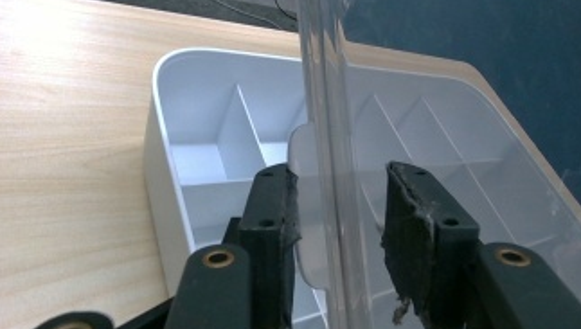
### Camera distance of the surface at x=536, y=40 (centimetres)?
The depth is 18.0 centimeters.

### How far into the scene is the surface at x=24, y=151, counting from the camera (centimetres)?
I'd estimate 23.3 centimeters.

### does the surface at x=227, y=144 sit closer to the lens than the surface at x=375, y=18 does
Answer yes or no.
no

### how about the surface at x=490, y=259, is it farther than 3 centimeters from the camera
Answer yes or no.
yes

